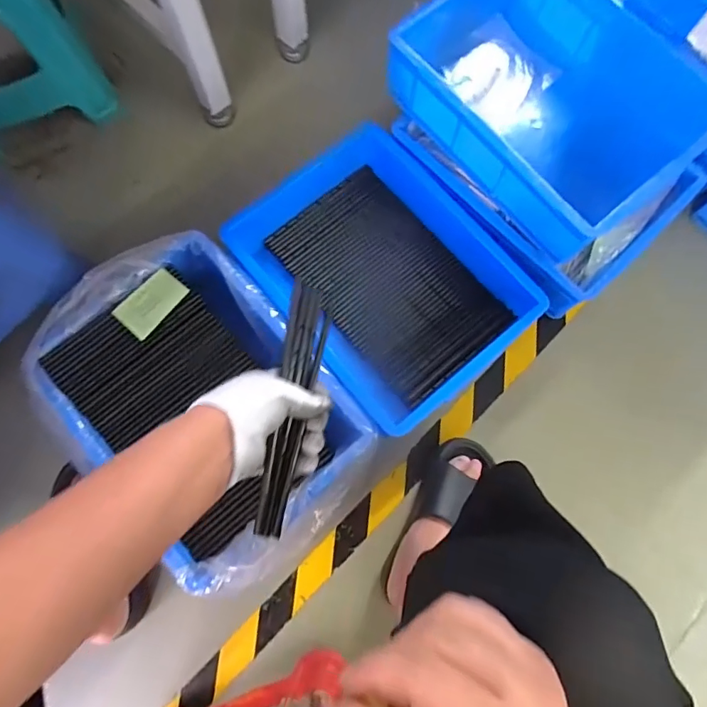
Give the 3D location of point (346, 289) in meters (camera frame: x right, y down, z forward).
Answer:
(-0.011, -0.107, 0.792)

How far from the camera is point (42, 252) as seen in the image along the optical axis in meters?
0.775

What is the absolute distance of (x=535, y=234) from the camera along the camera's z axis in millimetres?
685

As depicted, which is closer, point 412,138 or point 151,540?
point 151,540

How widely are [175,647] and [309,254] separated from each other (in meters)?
0.636

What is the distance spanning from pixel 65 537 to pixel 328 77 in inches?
37.89

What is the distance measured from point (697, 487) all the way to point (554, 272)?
549 millimetres

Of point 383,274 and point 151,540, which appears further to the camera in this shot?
point 383,274

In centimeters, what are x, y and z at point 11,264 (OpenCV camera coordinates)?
(-54.0, -14.1, 75.0)

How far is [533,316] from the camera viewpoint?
683mm

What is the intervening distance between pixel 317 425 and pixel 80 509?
194 millimetres

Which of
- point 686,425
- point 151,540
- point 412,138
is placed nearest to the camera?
point 151,540

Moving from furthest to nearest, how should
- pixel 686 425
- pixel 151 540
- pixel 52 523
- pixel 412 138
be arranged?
pixel 686 425 > pixel 412 138 > pixel 151 540 > pixel 52 523

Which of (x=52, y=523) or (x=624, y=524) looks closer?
(x=52, y=523)

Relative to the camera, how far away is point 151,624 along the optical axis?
2.272 ft

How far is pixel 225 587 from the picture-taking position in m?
0.598

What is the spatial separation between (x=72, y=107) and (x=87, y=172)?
0.102 metres

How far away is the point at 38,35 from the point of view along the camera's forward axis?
700 millimetres

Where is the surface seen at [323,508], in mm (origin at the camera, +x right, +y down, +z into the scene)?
(-42, 220, 677)

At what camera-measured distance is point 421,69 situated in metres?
0.655

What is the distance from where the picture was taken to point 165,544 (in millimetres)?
301

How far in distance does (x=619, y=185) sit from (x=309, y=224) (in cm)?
48.1

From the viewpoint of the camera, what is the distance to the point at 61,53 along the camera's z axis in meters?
0.732
